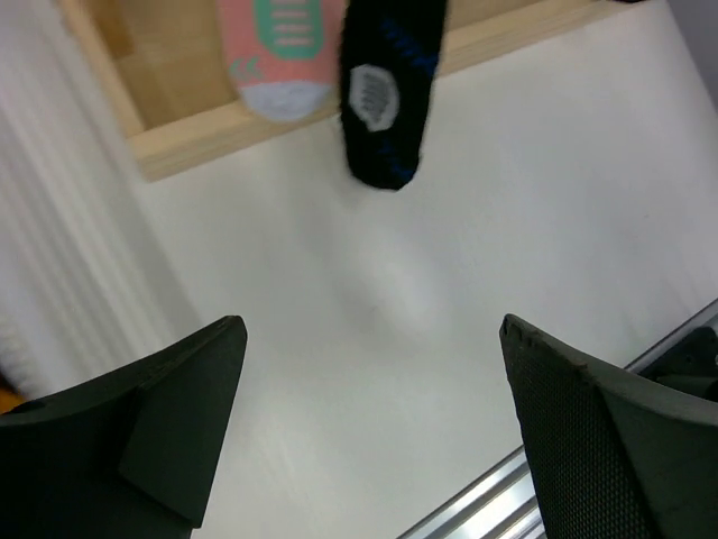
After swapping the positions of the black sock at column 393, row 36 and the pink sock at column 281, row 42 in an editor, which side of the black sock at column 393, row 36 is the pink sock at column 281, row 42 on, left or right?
Right.
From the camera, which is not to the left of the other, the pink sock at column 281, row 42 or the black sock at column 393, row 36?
The black sock.
